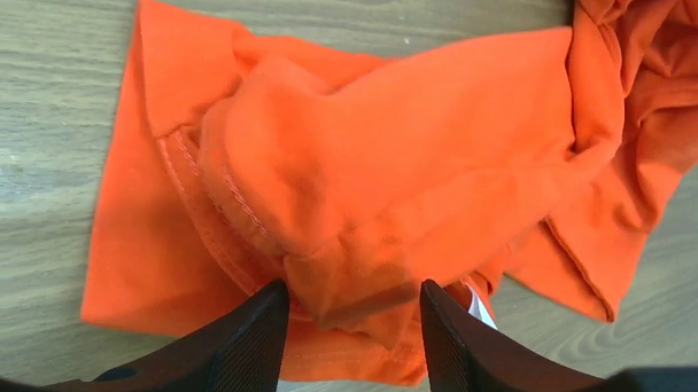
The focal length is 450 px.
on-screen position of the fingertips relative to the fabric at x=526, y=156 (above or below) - Below
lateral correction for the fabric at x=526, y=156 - Right
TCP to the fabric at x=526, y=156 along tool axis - 7.1 cm
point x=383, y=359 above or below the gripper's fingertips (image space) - Below
